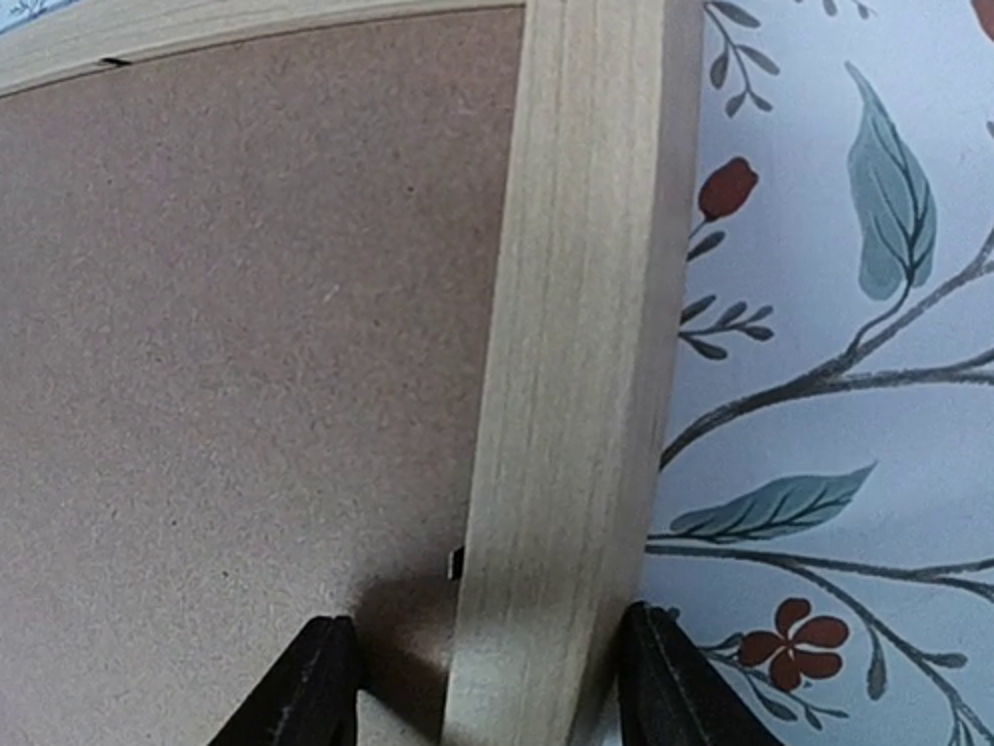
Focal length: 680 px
### Tell me if the brown backing board near column 169, row 301 is further right than the fingers. Write 1 for yes and 0 for no.
0

### How big a vertical shift, in the end effector's frame, aims the gripper at the brown backing board near column 169, row 301? In mm, please.
34 millimeters up

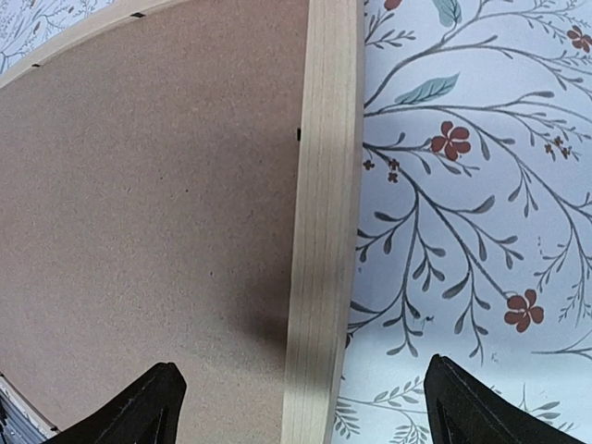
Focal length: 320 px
### How big a vertical shift, in the end effector's frame, aims the gripper at the wooden strip near column 327, row 198? In mm, please.
49 millimeters up

